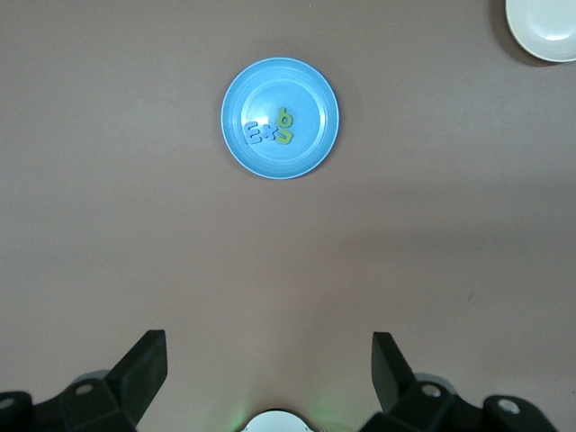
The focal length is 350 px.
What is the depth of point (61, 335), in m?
0.705
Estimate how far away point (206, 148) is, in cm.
62.4
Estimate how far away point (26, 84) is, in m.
0.609
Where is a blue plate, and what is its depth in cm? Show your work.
Pixel: (301, 85)
Edges: (280, 58), (280, 179)
Size in pixels = 179 − 58 = 121 px
Real size ≈ 20.0 cm
Depth = focal length × real size ÷ size in pixels = 350 × 20.0 ÷ 121 = 57.9 cm
